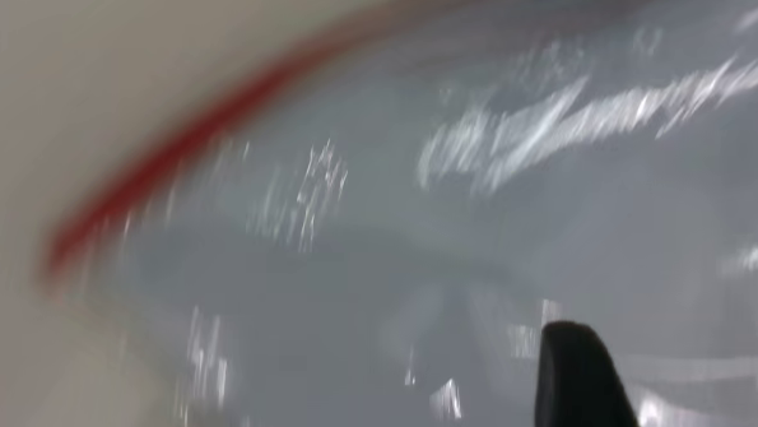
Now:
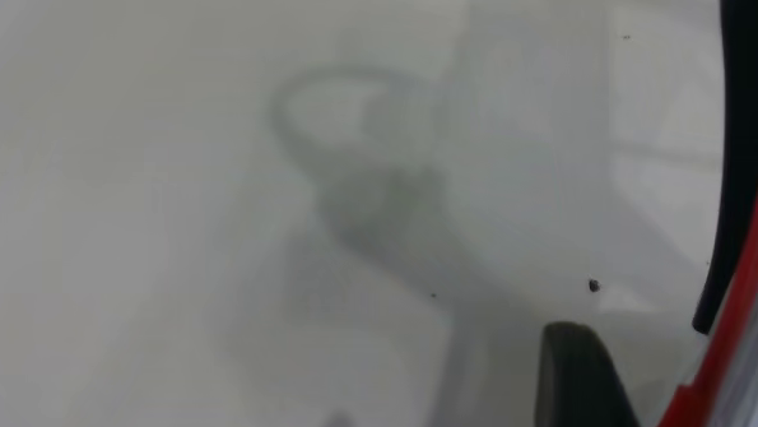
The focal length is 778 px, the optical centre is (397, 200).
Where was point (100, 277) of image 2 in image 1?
out of view
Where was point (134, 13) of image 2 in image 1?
out of view
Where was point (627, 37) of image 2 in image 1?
out of view
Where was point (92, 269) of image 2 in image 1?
out of view
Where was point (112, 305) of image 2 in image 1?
[318, 2]
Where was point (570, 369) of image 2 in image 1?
on the gripper
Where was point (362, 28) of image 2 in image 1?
out of view
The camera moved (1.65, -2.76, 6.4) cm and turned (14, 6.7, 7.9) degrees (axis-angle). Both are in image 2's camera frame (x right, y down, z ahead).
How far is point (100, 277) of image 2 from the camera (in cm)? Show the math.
Match in image 1: out of view, so can't triangulate
Depth by eye ≈ 25.0 cm
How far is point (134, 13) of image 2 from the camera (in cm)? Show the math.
Match in image 1: out of view, so can't triangulate
Depth by eye ≈ 29.1 cm
